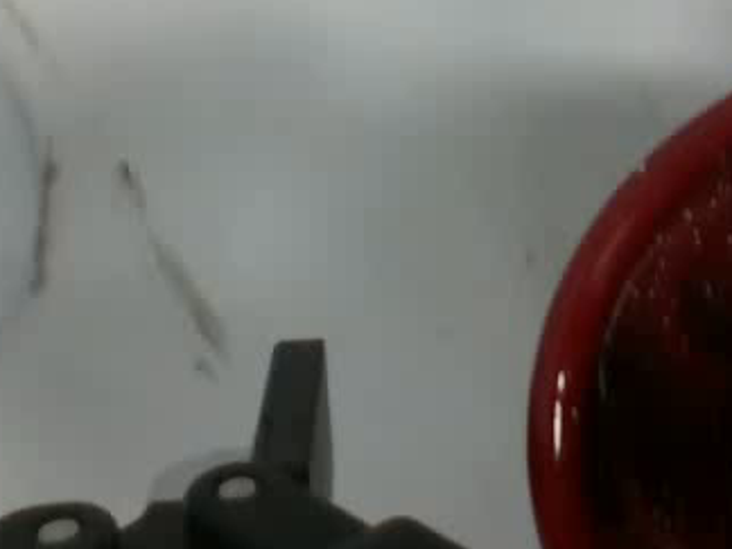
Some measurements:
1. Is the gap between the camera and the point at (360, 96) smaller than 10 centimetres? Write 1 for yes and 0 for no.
0
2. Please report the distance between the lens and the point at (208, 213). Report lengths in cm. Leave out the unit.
26.3
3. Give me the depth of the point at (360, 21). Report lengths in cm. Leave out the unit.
25.9
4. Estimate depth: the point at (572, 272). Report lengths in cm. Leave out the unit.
17.1
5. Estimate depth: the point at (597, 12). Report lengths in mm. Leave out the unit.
253
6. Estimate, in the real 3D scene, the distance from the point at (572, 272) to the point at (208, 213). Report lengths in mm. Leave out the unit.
108
